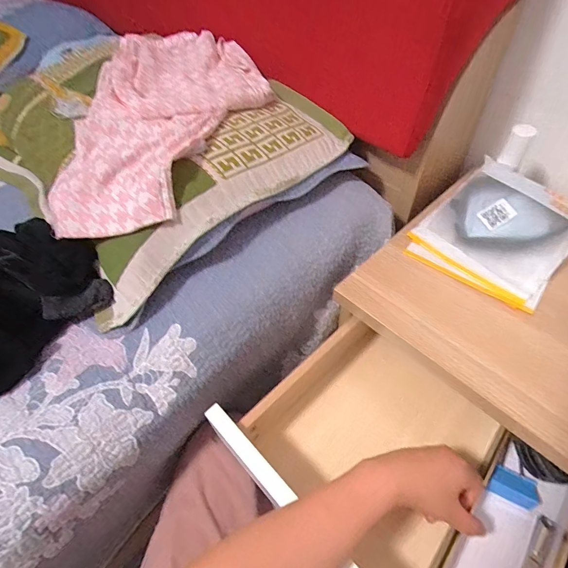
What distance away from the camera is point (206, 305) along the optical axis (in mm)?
453

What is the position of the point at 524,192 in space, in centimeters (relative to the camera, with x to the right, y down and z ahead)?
(32.5, -12.3, 48.5)

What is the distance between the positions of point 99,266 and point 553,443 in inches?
21.64

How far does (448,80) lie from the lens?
45.6cm

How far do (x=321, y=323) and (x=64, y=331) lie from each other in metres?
0.350

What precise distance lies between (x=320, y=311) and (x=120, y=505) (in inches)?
14.12

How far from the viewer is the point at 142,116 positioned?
518mm

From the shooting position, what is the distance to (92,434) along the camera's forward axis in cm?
37.5

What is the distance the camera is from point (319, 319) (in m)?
0.558

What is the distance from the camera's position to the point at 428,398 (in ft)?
1.680

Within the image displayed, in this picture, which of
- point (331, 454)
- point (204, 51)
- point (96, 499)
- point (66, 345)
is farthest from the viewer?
point (204, 51)

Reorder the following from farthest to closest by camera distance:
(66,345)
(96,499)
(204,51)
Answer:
1. (204,51)
2. (66,345)
3. (96,499)

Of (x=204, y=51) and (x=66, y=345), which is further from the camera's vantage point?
(x=204, y=51)

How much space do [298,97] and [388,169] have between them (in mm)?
189

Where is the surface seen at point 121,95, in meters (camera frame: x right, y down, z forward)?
(-0.253, -0.295, 0.560)

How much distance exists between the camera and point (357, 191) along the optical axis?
0.565m

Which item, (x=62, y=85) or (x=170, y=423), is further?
(x=62, y=85)

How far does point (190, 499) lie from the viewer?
1.485 feet

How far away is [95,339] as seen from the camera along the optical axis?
1.423 ft

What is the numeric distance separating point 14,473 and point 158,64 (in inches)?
24.81

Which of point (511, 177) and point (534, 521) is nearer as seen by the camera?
point (534, 521)

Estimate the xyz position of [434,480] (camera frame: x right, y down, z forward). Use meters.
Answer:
(0.146, 0.191, 0.349)

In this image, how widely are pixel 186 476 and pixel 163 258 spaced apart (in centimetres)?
28.2
